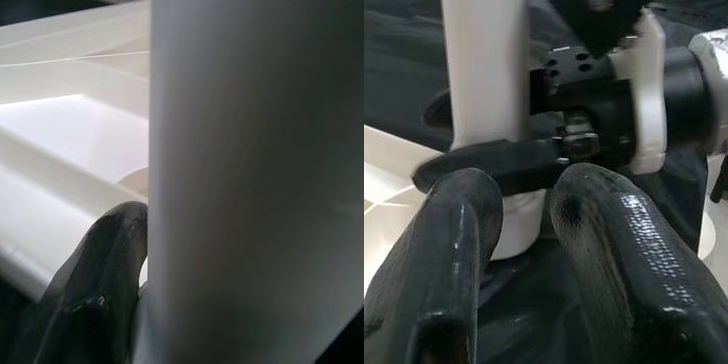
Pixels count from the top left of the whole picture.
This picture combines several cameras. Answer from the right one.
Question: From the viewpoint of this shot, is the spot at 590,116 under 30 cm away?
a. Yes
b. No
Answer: a.

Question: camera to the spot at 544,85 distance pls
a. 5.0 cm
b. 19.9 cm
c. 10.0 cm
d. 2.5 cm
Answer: b.

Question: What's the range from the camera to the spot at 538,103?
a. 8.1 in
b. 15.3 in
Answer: a.

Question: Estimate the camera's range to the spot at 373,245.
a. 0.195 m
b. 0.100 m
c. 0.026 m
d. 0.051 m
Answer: a.

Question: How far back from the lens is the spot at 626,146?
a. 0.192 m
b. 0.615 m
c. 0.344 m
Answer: a.

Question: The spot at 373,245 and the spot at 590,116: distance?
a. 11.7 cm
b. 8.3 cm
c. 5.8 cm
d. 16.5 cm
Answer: a.

